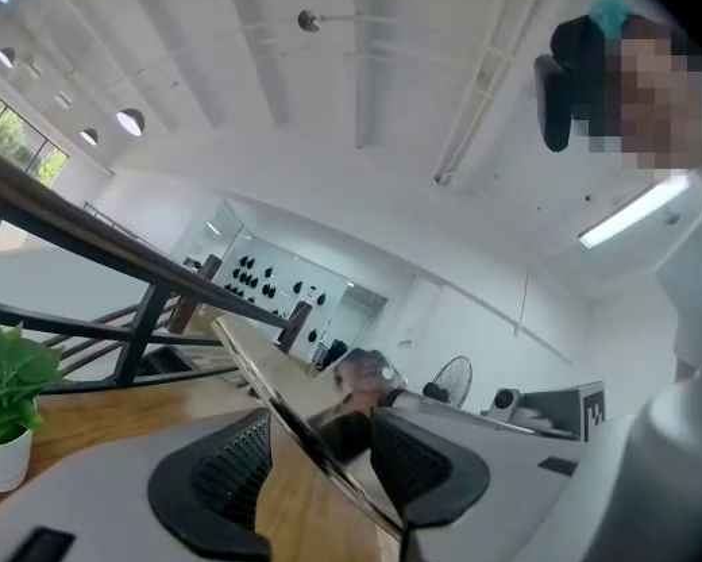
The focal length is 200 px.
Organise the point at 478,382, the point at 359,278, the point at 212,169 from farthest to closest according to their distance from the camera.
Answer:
the point at 359,278 > the point at 212,169 > the point at 478,382

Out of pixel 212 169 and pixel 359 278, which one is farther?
pixel 359 278

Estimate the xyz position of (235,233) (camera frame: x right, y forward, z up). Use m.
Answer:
(-2.497, 4.028, 1.119)

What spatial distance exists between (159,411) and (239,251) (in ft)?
15.329

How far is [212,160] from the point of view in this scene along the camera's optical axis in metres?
2.743

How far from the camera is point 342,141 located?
279.2 centimetres

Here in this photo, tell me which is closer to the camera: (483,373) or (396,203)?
(483,373)

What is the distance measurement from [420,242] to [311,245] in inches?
99.81

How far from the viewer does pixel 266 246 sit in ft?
14.378

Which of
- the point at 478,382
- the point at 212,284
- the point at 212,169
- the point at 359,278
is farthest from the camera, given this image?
the point at 359,278

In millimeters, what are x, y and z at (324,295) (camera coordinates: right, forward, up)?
(-534, 4111, -287)

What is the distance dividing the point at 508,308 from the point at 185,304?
3926 mm

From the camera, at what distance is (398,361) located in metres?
2.376

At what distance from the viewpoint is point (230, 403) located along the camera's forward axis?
46.6cm

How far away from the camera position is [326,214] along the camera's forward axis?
2.355 meters

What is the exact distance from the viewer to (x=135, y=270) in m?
0.314

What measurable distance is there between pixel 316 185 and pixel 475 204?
207.3cm

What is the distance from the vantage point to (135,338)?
0.357 meters

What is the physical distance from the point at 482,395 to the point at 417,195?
8.021 ft

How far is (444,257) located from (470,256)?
1.146 feet

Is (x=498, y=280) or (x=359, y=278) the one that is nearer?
(x=498, y=280)

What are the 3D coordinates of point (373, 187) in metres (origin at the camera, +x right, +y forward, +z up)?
(0.296, 2.523, 1.190)

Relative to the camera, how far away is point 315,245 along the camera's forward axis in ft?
13.785
